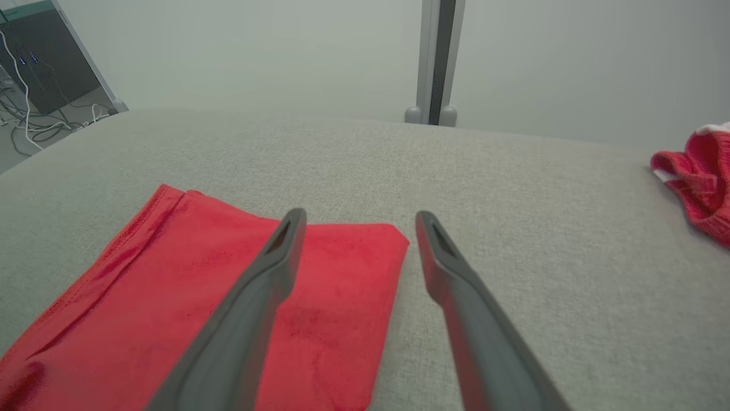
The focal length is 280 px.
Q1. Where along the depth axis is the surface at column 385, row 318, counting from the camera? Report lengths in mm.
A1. About 153 millimeters from the camera.

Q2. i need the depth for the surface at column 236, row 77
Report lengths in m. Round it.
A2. Its depth is about 0.76 meters.

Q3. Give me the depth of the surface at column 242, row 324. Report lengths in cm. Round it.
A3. About 6 centimeters.

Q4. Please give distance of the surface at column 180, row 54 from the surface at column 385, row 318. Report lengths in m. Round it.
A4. Roughly 0.93 meters.

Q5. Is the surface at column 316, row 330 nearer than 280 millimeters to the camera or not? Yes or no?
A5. Yes

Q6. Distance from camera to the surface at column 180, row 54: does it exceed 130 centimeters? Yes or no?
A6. No

